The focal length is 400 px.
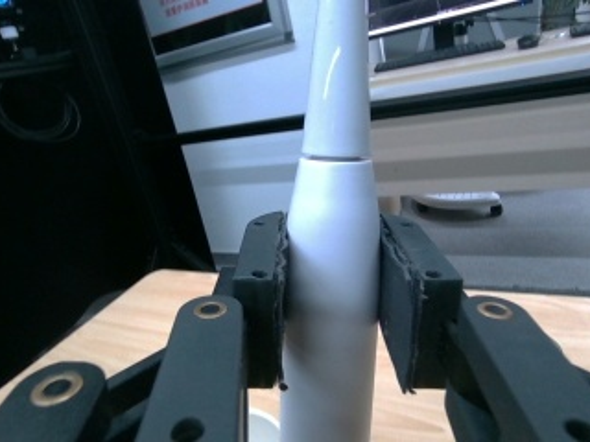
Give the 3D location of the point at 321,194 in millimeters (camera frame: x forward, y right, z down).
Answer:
(90, 6, -6)

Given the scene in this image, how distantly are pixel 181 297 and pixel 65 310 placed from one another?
106.4 centimetres

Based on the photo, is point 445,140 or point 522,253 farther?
point 522,253

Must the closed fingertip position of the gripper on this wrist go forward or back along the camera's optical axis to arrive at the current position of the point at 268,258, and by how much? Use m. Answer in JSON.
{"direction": "back", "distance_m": 0.031}

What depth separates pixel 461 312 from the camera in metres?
0.071

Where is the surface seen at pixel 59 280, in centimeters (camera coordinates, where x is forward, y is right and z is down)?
(137.4, -80.9, 20.6)

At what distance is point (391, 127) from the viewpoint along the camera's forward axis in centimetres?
130.4

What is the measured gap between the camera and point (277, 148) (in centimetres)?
150.9

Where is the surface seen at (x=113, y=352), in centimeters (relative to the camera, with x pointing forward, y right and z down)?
(48.9, -22.2, 16.1)

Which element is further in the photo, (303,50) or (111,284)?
(111,284)

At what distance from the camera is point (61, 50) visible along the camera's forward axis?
133.9 centimetres

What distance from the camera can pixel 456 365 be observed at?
0.072 m

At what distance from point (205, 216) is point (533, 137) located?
127.9cm

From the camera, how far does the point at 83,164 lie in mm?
1440

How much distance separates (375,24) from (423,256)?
187.6 cm

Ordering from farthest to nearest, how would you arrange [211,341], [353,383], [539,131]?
[539,131] → [353,383] → [211,341]

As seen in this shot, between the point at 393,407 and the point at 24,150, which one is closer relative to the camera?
the point at 393,407

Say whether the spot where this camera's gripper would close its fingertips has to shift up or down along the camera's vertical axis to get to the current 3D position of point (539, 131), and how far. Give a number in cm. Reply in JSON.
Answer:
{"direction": "up", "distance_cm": 26.7}

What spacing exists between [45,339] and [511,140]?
64.04 inches

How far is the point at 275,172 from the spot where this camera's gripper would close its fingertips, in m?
1.455

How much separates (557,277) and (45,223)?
1719 millimetres

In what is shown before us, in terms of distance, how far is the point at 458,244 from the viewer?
165.0 cm

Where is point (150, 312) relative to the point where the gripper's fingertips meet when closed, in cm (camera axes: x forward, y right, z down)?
(44.3, -21.0, 12.0)

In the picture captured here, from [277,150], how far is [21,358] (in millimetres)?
1100

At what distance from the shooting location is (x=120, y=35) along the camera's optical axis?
1.374 m

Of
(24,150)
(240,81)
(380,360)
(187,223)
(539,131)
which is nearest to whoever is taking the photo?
(380,360)

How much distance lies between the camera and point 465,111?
120.2 centimetres
